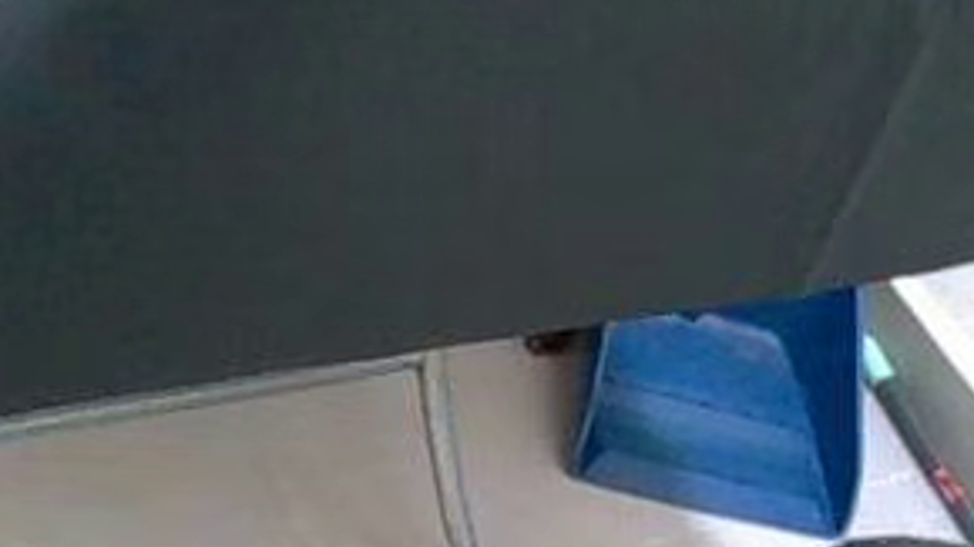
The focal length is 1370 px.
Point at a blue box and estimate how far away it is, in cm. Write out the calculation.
Position in the image: (727, 404)
Edges: (576, 414), (861, 414)
Span in the image = 861 - 576 = 285 px
Real span ≈ 23.3 cm
Distance = focal length · real span / span in the image = 1370 · 23.3 / 285 = 112.0 cm
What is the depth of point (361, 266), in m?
0.31
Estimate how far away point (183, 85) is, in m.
0.26
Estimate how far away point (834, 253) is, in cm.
37.9
